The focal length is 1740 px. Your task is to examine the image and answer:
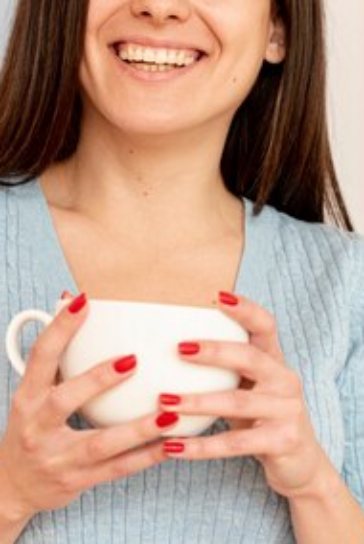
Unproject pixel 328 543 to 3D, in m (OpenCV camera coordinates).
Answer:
(0.09, 0.17, 1.06)

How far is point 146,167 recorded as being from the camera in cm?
117

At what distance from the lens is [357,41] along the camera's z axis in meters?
3.65

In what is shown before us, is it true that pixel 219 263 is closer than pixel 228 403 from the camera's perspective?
No

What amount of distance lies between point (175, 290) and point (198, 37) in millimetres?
169

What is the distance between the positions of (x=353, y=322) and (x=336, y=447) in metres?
0.09

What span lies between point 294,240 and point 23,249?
19cm

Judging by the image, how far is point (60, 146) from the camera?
118 centimetres

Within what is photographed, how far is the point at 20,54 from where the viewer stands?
45.5 inches

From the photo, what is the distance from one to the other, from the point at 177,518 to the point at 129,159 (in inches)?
9.6

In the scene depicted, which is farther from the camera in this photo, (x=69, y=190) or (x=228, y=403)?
(x=69, y=190)

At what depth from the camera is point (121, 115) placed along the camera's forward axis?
3.64 ft

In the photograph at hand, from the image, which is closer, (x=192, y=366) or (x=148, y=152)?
(x=192, y=366)

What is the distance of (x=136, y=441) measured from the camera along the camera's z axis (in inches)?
37.3

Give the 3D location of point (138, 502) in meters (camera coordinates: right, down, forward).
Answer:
(-0.03, 0.15, 1.10)

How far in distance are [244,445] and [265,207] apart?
12.0 inches

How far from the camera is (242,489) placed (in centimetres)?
111

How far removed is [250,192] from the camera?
125cm

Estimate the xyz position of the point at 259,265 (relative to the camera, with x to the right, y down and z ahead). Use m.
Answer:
(0.05, 0.00, 1.18)

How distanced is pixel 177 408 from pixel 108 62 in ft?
0.92

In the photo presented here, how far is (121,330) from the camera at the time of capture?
94cm
